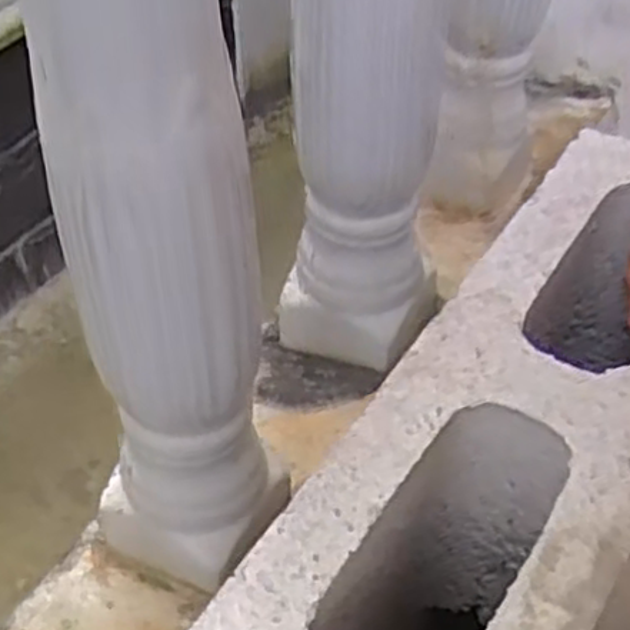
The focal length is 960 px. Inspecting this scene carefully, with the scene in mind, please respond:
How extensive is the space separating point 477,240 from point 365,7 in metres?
0.360

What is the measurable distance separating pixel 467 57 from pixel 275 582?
1.780 feet

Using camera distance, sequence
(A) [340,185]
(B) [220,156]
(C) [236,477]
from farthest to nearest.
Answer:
(A) [340,185], (C) [236,477], (B) [220,156]

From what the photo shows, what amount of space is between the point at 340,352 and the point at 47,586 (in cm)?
27.6

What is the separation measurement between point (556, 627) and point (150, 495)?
0.285 m

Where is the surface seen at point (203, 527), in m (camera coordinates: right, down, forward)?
(-0.067, 0.127, 0.562)

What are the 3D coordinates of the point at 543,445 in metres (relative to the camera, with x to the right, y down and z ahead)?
(0.097, 0.056, 0.415)

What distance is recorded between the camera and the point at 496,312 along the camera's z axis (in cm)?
45.5

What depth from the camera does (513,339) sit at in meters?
0.441

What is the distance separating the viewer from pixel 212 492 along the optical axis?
1.798 feet

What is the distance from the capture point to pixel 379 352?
0.714m

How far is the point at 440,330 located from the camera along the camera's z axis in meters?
0.443

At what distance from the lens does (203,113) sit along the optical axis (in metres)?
0.391

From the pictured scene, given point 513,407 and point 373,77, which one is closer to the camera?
point 513,407

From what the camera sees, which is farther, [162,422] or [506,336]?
[162,422]

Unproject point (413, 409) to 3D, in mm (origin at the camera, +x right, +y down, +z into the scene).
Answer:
(42, 41, 410)

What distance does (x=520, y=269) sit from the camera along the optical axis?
0.475 m

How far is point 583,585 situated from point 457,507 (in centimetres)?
12.9

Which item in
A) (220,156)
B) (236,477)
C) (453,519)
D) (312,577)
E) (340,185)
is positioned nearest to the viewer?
(312,577)

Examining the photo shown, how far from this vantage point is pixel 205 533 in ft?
1.852

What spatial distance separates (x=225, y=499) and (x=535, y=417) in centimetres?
21.6

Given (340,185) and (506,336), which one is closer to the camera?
(506,336)

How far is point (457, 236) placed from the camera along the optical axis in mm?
851
